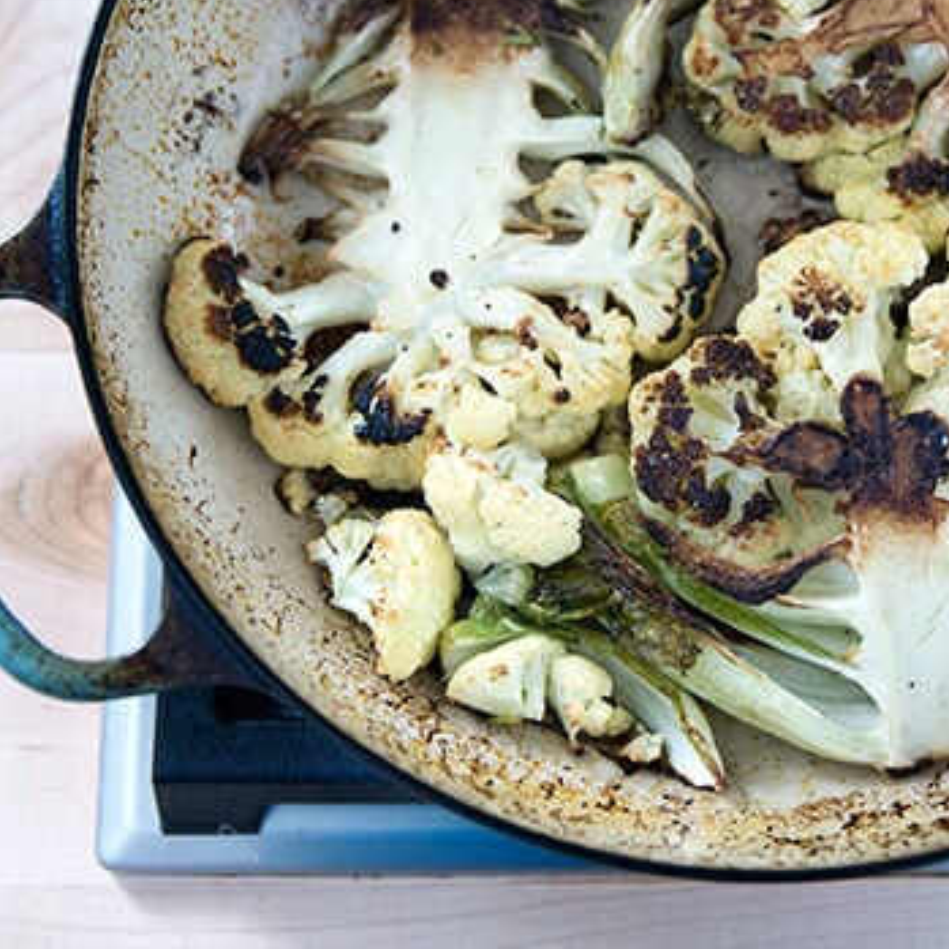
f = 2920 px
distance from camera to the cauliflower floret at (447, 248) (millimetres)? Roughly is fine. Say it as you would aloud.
six hundred ninety millimetres

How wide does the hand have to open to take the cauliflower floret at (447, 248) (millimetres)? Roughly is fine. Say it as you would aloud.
one hundred ten millimetres

